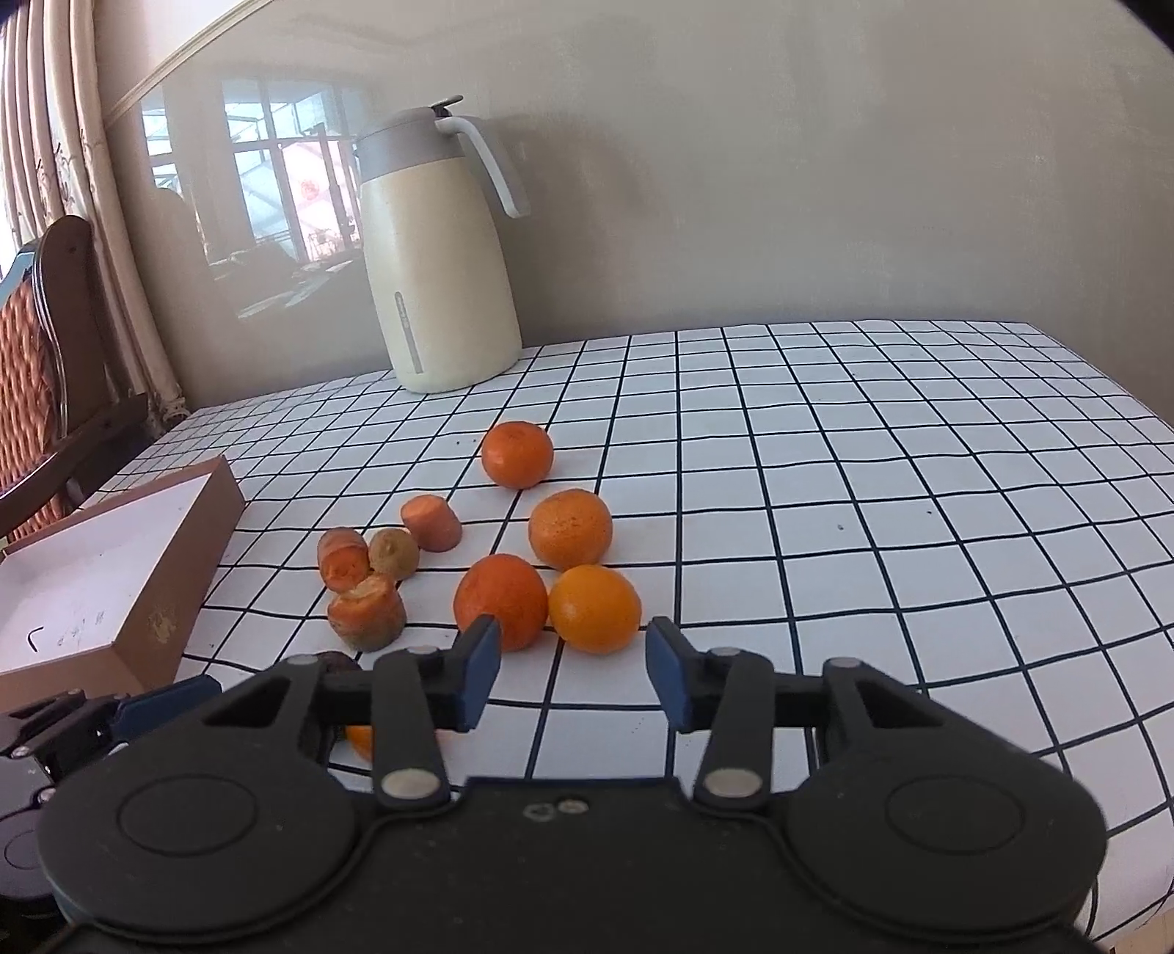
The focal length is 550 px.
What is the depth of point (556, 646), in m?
0.219
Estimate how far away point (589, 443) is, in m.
0.365
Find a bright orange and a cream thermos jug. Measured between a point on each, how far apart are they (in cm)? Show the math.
Bright orange: at (503, 588), depth ≈ 20.8 cm
Cream thermos jug: at (438, 276), depth ≈ 44.6 cm
Gap in the image plane ≈ 24.9 cm
Depth gap = 44.6 − 20.8 = 23.8 cm
Straight-line distance = √(gap in the image plane² + depth gap²) = √(24.9² + 23.8²) = 34.4 cm
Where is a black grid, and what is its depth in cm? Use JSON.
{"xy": [947, 505], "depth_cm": 24.1}
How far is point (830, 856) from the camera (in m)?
0.042
